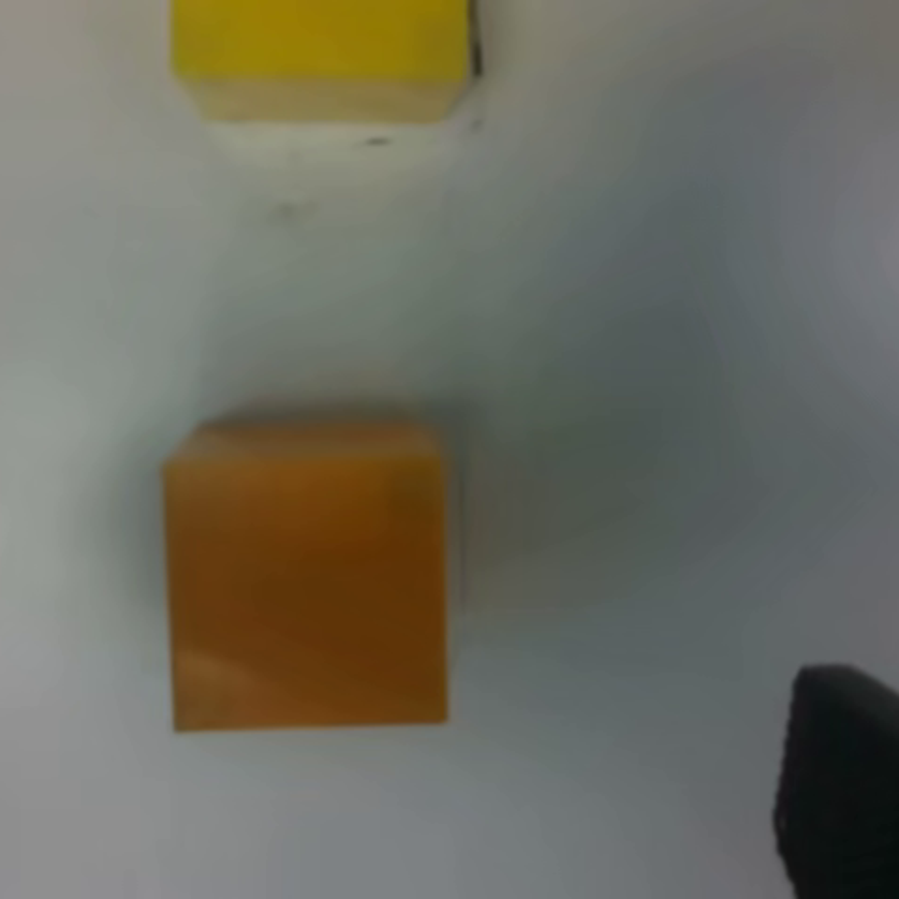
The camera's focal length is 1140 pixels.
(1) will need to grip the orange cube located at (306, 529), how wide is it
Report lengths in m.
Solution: 0.040 meters
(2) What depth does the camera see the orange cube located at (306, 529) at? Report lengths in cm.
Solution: 16.5 centimeters
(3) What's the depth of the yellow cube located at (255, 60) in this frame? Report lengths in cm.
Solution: 16.2 centimeters
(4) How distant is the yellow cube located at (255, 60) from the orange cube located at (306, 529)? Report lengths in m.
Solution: 0.067 meters
